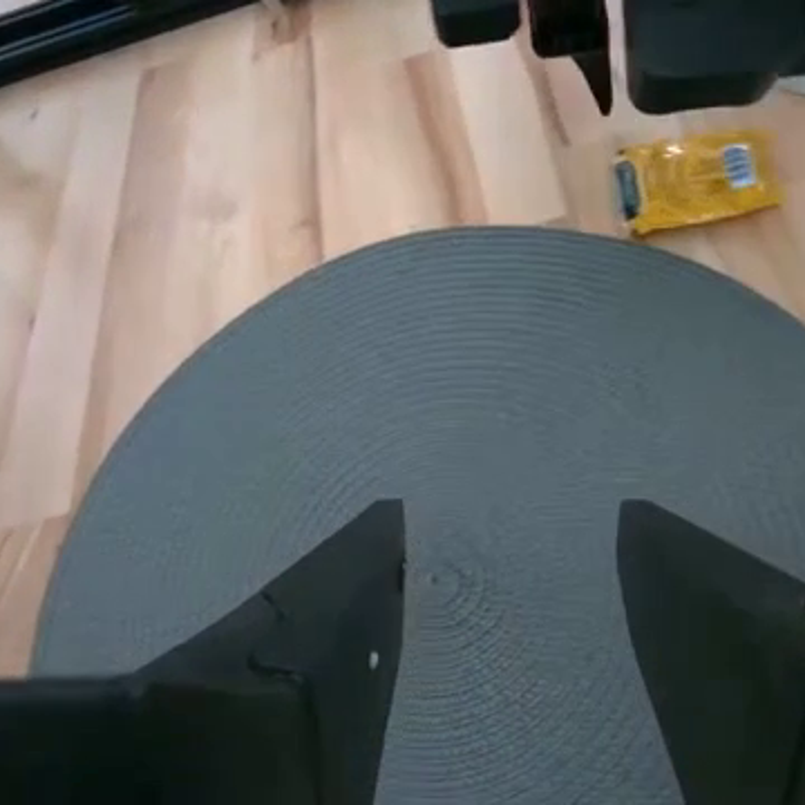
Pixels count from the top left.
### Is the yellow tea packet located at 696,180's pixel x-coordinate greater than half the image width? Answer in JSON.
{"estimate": "yes"}

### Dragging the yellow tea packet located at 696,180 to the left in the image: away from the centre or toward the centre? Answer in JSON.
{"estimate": "toward the centre"}

